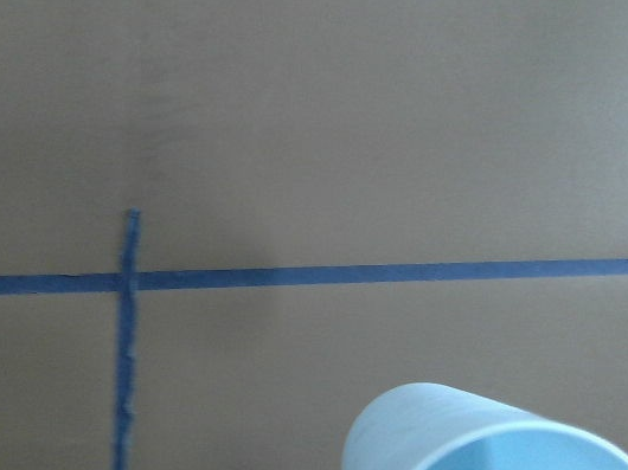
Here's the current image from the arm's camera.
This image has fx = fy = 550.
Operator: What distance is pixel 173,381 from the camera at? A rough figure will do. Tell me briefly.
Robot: The range from the camera to pixel 173,381 is 29 centimetres.
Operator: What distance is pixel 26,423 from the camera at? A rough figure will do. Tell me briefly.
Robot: The range from the camera to pixel 26,423 is 28 centimetres.
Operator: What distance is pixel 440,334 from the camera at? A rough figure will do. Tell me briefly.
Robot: The range from the camera to pixel 440,334 is 31 centimetres.
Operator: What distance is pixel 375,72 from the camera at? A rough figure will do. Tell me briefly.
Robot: The range from the camera to pixel 375,72 is 31 centimetres.
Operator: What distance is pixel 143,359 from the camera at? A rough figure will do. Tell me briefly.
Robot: The range from the camera to pixel 143,359 is 29 centimetres.
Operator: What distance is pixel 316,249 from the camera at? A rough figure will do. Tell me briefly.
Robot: The range from the camera to pixel 316,249 is 30 centimetres.
